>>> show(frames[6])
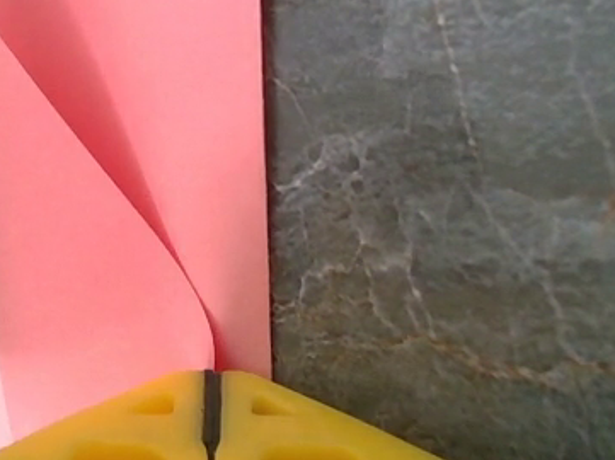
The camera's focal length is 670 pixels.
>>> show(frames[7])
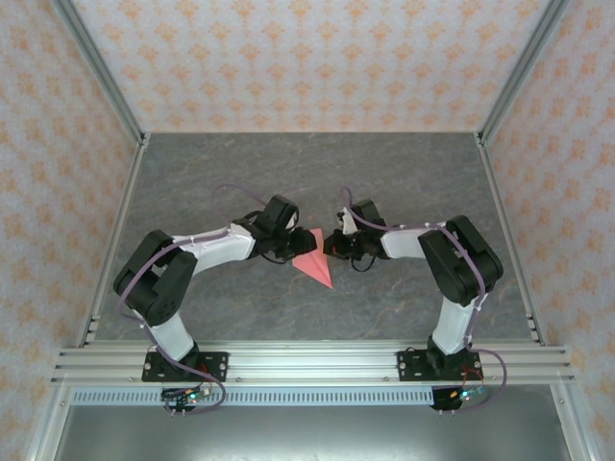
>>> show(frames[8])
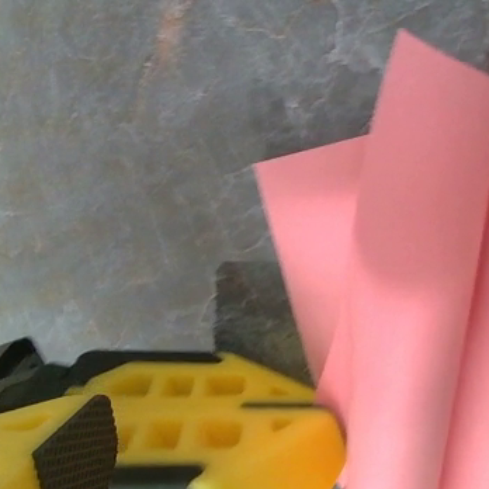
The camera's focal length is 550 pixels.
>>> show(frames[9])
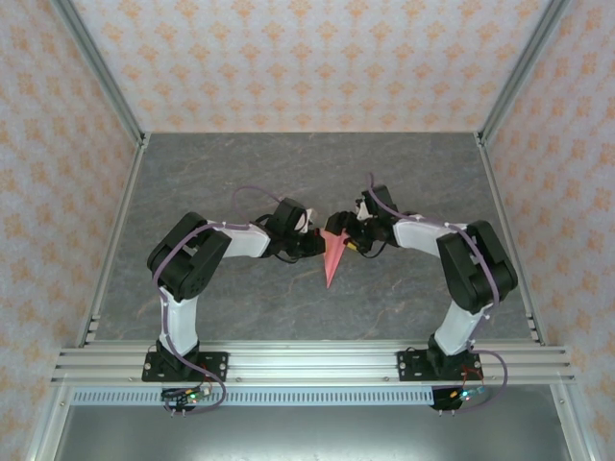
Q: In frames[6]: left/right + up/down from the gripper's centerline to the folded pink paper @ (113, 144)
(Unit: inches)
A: 0.7 in to the left and 1.2 in up, roughly.
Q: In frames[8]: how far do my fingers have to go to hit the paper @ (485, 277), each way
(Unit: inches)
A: 1.3 in to the right, 0.7 in up and 0.6 in forward, relative to the hand.
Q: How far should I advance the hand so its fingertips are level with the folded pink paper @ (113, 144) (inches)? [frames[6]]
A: Approximately 0.9 in.
